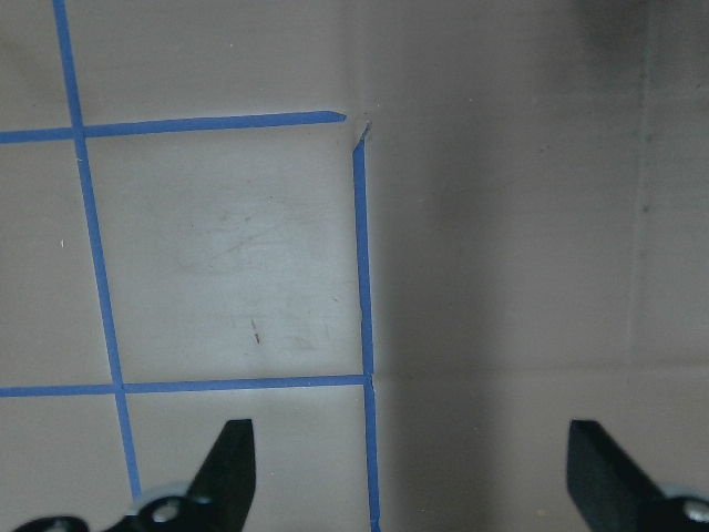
| point <383, 183>/point <366, 513> closer to camera | point <383, 183> |
| closer to viewer point <377, 469> vs point <640, 89> | point <640, 89> |
| est. distance point <640, 89> to point <383, 183> | 224 mm |
| point <377, 141> depth estimate | 436 mm |
